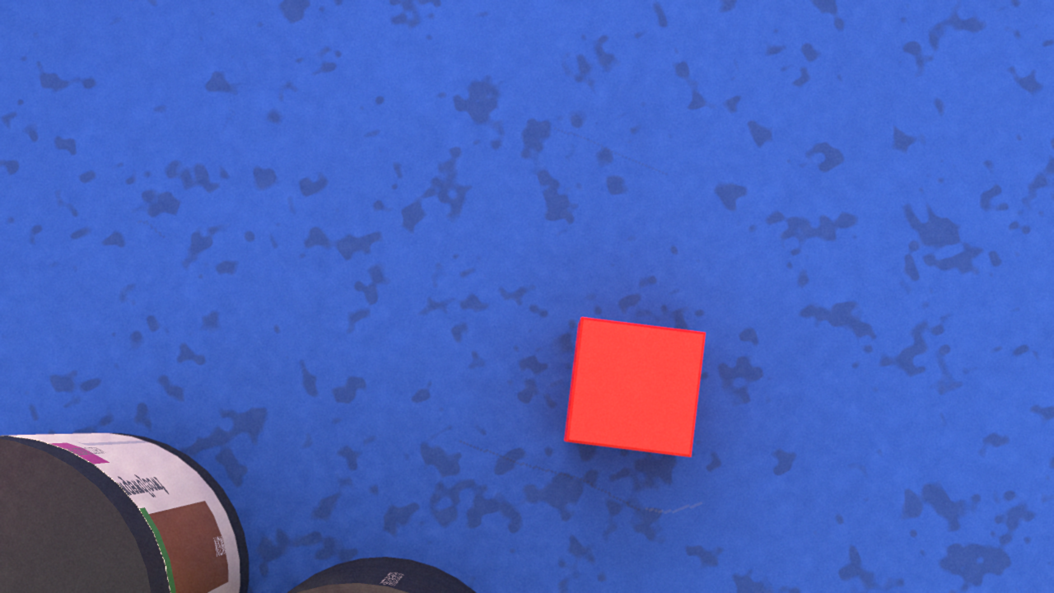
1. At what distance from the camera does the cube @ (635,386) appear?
Roughly 42.7 cm.
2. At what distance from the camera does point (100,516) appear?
Roughly 33.5 cm.
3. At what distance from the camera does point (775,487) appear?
Roughly 45.4 cm.
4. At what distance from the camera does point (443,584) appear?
Roughly 41.8 cm.
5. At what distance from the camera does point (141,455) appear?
Roughly 40.6 cm.
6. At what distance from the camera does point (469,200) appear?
Roughly 45.9 cm.
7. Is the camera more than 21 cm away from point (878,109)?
Yes.
